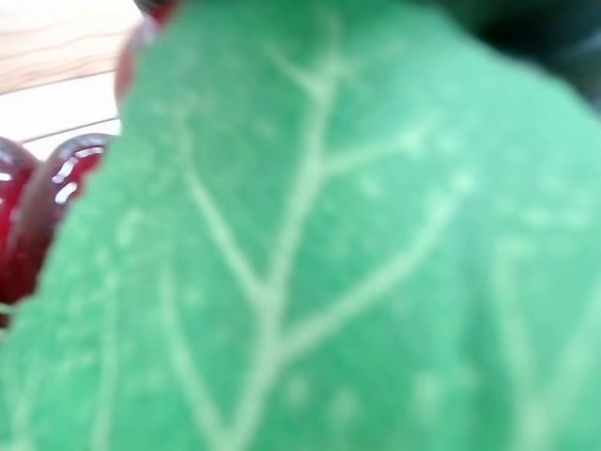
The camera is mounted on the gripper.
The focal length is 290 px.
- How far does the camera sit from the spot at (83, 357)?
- 0.062 metres
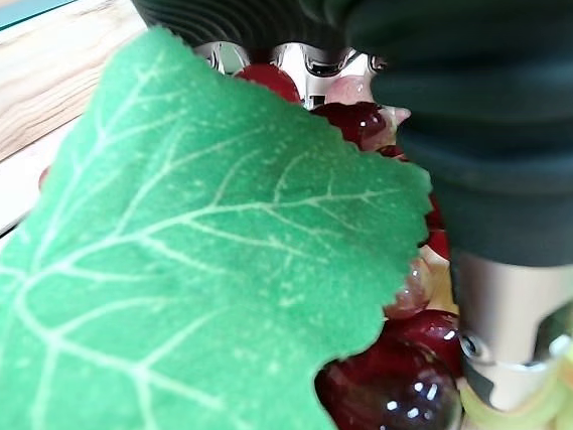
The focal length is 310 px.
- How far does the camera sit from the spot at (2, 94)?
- 0.214 metres
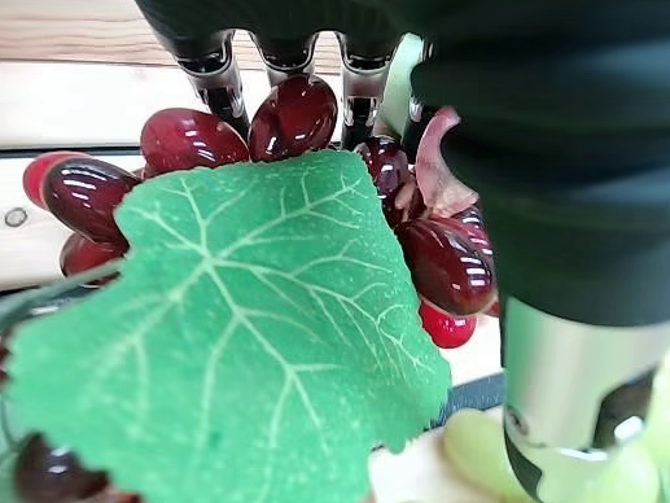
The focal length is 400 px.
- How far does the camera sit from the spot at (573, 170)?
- 0.054 metres
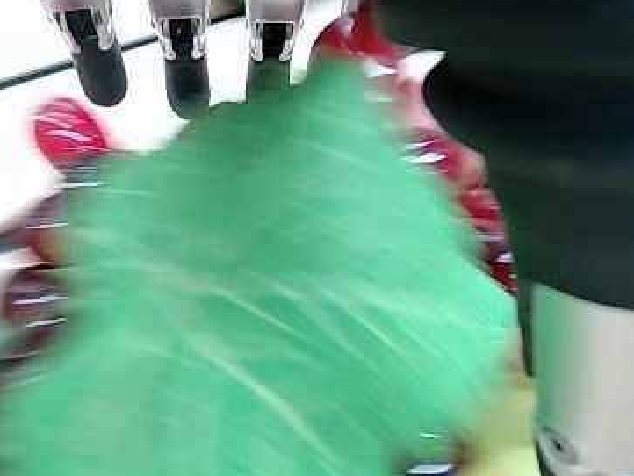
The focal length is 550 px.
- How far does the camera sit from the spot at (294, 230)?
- 0.104 metres
